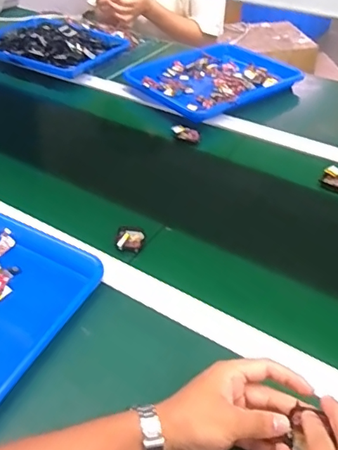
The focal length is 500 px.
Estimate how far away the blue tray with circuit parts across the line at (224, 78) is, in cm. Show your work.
Endpoints: (123, 72), (303, 78)
Physical size ≈ 39.8 cm
Size in the image = √((303 - 123)² + (78 - 72)²) = 180 px
Distance = focal length · physical size / size in the image = 500 · 39.8 / 180 = 110.6 cm
